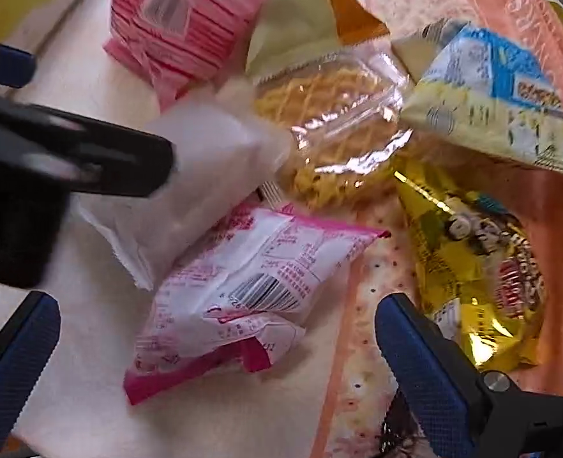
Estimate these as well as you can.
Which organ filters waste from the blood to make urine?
The kidney
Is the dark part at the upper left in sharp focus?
No, it looks blurry.
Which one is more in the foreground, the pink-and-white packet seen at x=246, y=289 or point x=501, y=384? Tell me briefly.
Closer: point x=501, y=384
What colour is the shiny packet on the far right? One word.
Gold
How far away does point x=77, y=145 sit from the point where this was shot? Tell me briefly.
Close to 7.0 cm.
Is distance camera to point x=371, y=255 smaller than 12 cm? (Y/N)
N.
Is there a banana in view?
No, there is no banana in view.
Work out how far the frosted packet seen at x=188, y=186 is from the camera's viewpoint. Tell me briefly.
16.8 cm.
